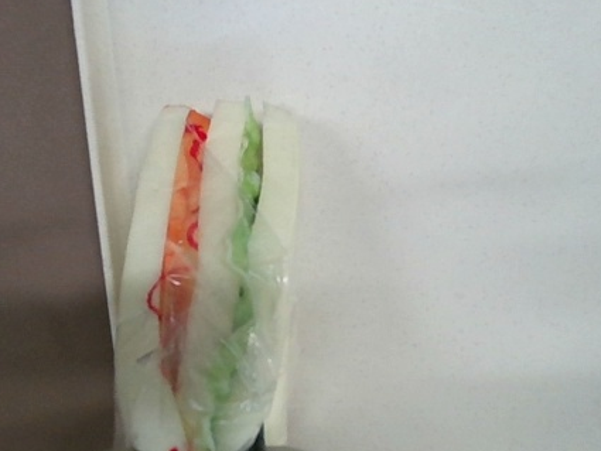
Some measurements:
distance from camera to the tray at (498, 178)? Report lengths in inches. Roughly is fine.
~9in
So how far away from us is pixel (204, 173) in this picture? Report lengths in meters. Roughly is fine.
~0.16m
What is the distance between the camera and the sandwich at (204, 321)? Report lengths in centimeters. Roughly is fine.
~13cm
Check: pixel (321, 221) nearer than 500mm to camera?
Yes
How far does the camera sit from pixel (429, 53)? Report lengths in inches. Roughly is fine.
~8in
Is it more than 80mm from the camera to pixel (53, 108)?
Yes
